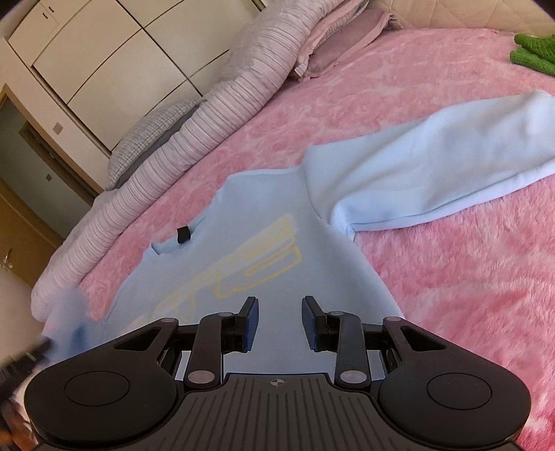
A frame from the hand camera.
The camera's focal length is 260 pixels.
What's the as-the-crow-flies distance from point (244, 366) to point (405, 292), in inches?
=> 5.7 inches
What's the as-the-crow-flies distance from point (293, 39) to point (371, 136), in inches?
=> 17.7 inches
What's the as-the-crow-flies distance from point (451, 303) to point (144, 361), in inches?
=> 6.9 inches
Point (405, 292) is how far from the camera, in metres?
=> 0.166 metres
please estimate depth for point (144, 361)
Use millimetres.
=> 61 millimetres
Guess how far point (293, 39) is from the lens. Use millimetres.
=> 515 millimetres
